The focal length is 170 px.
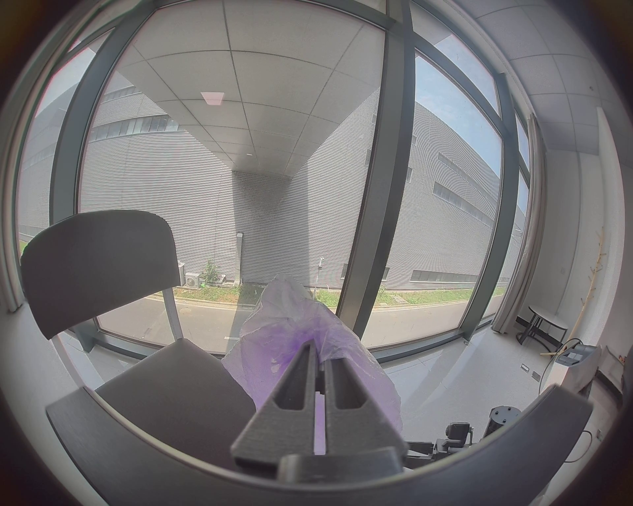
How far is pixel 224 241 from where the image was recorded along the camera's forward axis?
1.959ft

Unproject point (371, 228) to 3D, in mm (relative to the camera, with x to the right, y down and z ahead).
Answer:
(212, -97, 642)

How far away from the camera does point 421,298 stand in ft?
3.200

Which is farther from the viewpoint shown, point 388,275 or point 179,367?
point 388,275

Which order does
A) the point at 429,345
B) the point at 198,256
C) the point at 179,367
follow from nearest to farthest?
1. the point at 179,367
2. the point at 198,256
3. the point at 429,345

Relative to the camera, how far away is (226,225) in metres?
0.584

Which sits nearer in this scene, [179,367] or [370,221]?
[179,367]

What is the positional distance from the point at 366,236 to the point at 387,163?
0.960 feet

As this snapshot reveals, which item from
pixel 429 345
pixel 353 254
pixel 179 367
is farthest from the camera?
pixel 429 345

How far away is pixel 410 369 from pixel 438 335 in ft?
1.685

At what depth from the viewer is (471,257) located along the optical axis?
1024 millimetres

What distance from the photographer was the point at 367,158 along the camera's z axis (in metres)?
0.647

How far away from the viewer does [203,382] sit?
0.986 feet

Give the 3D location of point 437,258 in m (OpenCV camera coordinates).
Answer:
(0.724, 0.029, 0.901)

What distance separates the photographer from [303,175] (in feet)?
1.995

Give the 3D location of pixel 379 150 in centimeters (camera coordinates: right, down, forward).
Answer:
(25.3, -41.9, 60.4)

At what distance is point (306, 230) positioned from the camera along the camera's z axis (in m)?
0.674

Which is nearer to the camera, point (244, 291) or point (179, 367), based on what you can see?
point (179, 367)

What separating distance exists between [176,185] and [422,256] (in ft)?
4.008

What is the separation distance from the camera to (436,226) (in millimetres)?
823

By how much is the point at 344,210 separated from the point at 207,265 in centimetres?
59.2

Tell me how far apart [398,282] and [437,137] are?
2.644 feet

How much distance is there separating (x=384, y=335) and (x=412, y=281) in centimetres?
38.6
